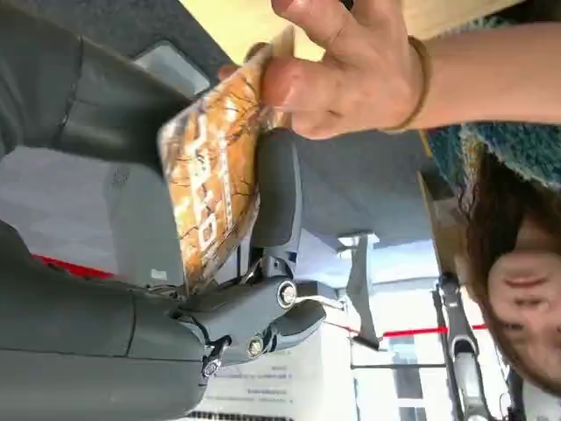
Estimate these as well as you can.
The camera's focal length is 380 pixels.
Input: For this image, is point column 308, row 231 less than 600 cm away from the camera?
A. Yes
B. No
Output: A
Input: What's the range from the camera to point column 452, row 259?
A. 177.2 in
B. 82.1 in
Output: B
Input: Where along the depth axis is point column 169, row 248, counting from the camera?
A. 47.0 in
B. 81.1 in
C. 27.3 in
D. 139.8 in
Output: A
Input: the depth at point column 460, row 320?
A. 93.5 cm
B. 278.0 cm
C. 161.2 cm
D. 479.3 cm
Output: C
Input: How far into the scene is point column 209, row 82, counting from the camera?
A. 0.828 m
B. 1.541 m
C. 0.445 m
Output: B
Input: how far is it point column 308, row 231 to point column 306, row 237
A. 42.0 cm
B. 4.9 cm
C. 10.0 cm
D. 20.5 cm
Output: B
